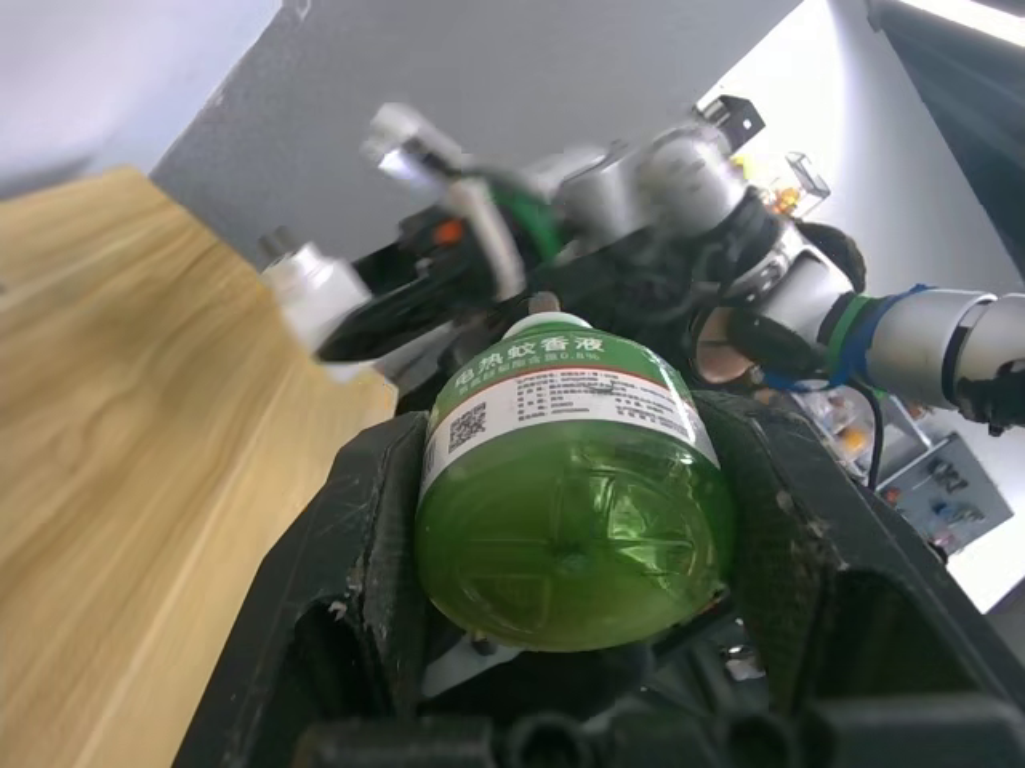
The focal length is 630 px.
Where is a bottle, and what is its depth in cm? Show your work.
Location: (569, 488)
Endpoints: (422, 481), (726, 481)
Size in pixels = 726 − 422 = 304 px
Actual size ≈ 3.7 cm
Depth = focal length × actual size / size in pixels = 630 × 3.7 / 304 = 7.7 cm
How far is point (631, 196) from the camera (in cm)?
29.4
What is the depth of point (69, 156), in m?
0.454
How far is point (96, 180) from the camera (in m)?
0.453
